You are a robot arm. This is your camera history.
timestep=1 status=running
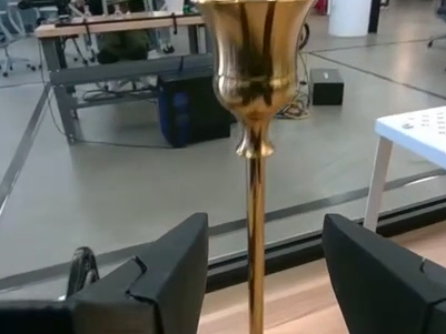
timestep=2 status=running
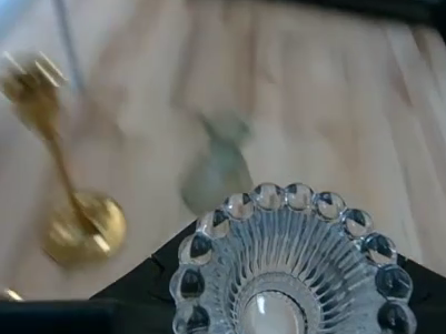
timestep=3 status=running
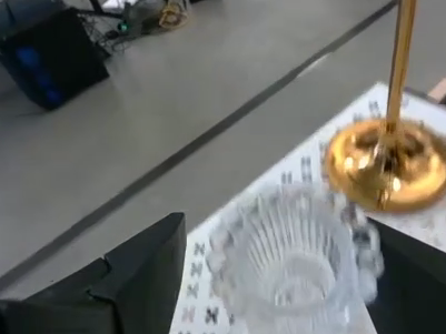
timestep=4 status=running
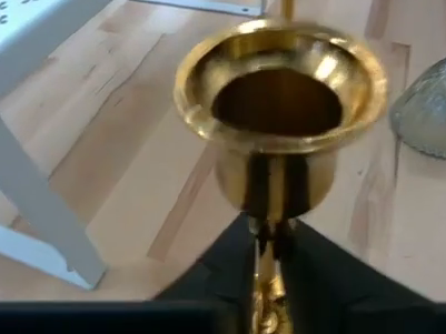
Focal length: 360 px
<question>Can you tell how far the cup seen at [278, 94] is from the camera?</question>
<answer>around 0.09 m</answer>
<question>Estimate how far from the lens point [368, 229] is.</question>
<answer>around 0.21 m</answer>
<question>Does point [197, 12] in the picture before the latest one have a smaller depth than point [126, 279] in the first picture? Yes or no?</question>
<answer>no</answer>
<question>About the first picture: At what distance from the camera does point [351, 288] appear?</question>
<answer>around 0.09 m</answer>
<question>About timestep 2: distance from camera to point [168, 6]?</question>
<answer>around 0.54 m</answer>
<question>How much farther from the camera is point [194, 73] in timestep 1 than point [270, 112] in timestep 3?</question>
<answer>0.61 m</answer>
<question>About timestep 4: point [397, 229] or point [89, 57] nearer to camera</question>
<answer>point [397, 229]</answer>
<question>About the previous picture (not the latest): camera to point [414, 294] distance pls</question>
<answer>around 0.07 m</answer>
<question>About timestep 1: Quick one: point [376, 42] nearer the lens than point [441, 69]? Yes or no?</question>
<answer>no</answer>
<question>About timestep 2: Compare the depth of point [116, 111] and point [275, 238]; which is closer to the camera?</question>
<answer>point [275, 238]</answer>
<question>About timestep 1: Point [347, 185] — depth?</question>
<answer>around 1.77 m</answer>
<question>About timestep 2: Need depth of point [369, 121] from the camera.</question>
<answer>around 0.43 m</answer>
